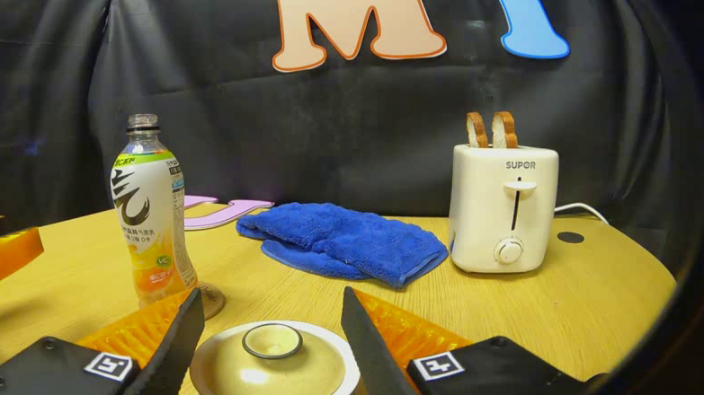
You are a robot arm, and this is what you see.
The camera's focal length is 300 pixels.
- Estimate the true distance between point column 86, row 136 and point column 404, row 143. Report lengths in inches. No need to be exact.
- 41 inches
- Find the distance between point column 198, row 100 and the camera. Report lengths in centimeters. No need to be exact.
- 70 centimeters
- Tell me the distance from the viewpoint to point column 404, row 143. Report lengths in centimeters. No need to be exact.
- 63 centimeters
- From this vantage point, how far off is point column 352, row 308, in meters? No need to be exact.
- 0.14 meters
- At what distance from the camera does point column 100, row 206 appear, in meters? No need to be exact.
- 0.76 meters
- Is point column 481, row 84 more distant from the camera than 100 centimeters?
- no
